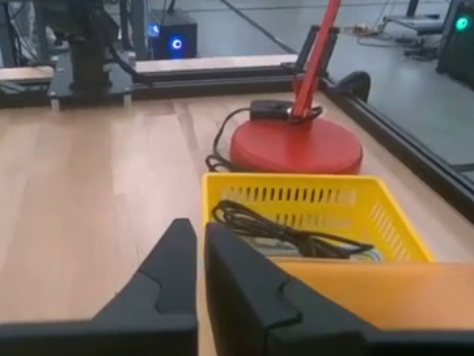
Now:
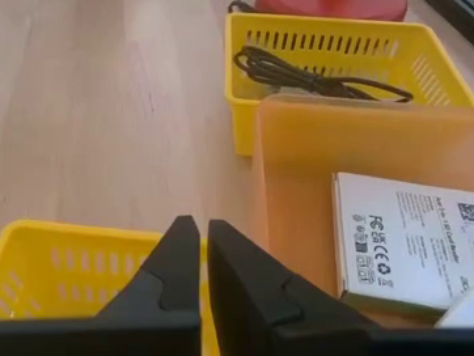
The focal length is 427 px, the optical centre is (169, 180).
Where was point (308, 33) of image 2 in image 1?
[276, 187]
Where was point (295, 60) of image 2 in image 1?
[267, 212]
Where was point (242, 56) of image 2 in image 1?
[219, 211]
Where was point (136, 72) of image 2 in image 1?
[124, 224]
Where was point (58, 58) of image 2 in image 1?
[51, 212]
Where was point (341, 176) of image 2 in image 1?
hidden
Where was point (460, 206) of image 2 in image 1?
hidden
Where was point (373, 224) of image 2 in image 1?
out of view
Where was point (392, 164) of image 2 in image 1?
[363, 312]
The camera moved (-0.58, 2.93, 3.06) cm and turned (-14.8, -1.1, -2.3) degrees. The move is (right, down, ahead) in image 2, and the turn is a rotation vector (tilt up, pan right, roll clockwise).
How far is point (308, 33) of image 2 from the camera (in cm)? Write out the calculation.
Match in image 1: (276, 187)
Lens distortion: small
With the camera's turn undone = (276, 187) rotated by (14.8, 1.1, 2.3) degrees = (290, 79)
Shift in y = 79 - 33 = 46 px
Pixels from centre = 79 - 180 = -101 px
Depth = (focal length * move down - pixels from centre * move ahead) / shift = (427 * 2.93 - (-101) * 3.06) / 46 = (1251.11 - (-309.06)) / 46 = 1560.17 / 46 = 33.9 cm
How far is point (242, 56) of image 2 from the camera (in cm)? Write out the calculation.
Match in image 1: (219, 211)
Lens distortion: small
With the camera's turn undone = (219, 211) rotated by (14.8, 1.1, 2.3) degrees = (229, 102)
Shift in y = 102 - 56 = 46 px
Pixels from centre = 102 - 180 = -78 px
Depth = (focal length * move down - pixels from centre * move ahead) / shift = (427 * 2.93 - (-78) * 3.06) / 46 = (1251.11 - (-238.68)) / 46 = 1489.79 / 46 = 32.4 cm
